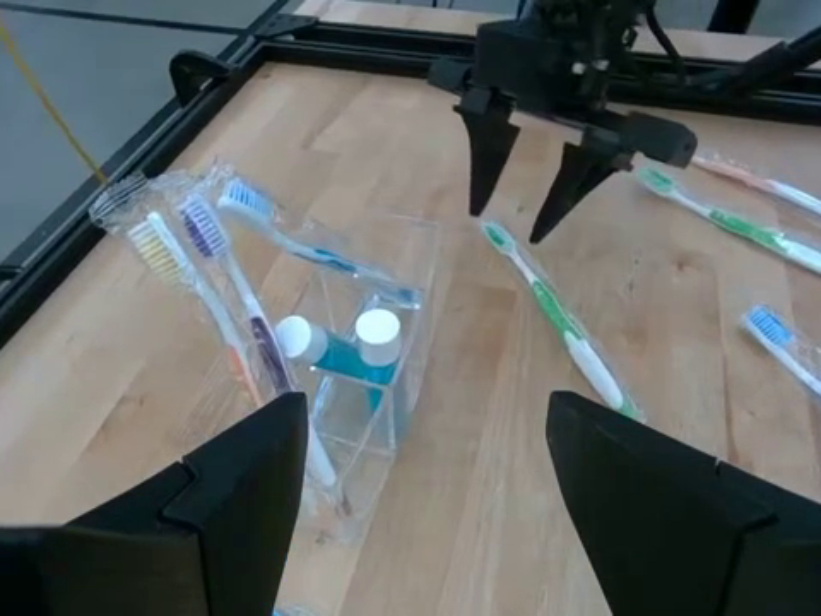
> Could you estimate how far the white cap at <378, 324> is from the fingertips of the gripper? Roughly is fine.
around 167 millimeters
> How far forward is the white-bristled toothbrush at <572, 334>, measured from the fingertips along where the gripper points? Roughly is fine.
around 247 millimeters
> The white-bristled toothbrush at <572, 334> is on the left or the right of the end effector?
right
